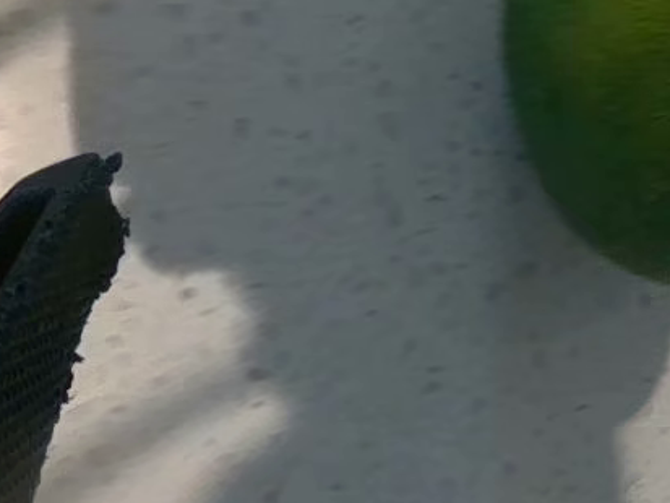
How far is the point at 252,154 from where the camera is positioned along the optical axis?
18.7 cm

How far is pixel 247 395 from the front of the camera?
0.203 metres

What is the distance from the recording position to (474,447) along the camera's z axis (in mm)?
217

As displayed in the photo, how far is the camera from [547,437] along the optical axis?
220 mm

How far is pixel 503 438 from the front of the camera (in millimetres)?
218

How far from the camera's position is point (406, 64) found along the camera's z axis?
0.187 m

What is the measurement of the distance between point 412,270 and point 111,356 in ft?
0.192

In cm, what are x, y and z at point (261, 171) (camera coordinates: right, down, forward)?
(-1.3, -1.4, 18.8)

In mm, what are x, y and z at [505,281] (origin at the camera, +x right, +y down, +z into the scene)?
(34, 6, 205)

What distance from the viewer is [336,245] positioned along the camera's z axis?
0.643ft

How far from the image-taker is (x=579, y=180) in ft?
0.519

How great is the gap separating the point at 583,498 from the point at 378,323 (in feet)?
0.217

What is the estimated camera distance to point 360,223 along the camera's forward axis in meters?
0.195

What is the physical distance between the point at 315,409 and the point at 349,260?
32 millimetres

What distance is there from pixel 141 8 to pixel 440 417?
99 mm

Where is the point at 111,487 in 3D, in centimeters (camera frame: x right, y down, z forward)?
(-4.3, 4.6, 20.4)

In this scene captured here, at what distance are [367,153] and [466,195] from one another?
0.021m

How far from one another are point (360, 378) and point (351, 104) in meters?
0.055
